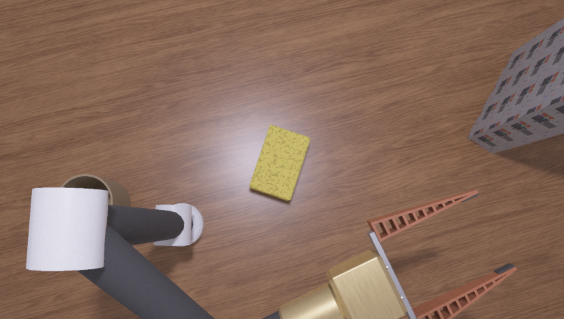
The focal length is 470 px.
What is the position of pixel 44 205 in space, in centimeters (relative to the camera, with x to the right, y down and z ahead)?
(-16.6, 3.2, 32.7)

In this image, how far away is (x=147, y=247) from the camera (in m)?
0.78

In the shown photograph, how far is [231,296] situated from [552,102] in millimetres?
554

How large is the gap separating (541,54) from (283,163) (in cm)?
43.6

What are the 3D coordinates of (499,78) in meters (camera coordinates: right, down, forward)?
(0.394, -0.146, 0.844)

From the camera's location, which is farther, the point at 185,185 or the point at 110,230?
the point at 185,185

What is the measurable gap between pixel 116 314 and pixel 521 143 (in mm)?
706

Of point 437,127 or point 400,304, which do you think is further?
point 437,127

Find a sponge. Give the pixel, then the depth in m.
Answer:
(279, 163), 0.771 m

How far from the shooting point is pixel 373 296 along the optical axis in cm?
47.0

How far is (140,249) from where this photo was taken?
30.56 inches

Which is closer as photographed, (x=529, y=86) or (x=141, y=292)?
(x=141, y=292)

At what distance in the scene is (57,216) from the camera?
1.067 feet

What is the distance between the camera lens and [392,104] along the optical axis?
833mm

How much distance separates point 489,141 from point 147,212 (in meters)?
0.58

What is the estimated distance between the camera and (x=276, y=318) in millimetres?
485

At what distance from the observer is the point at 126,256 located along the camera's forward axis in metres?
0.37

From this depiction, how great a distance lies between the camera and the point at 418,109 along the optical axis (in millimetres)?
835
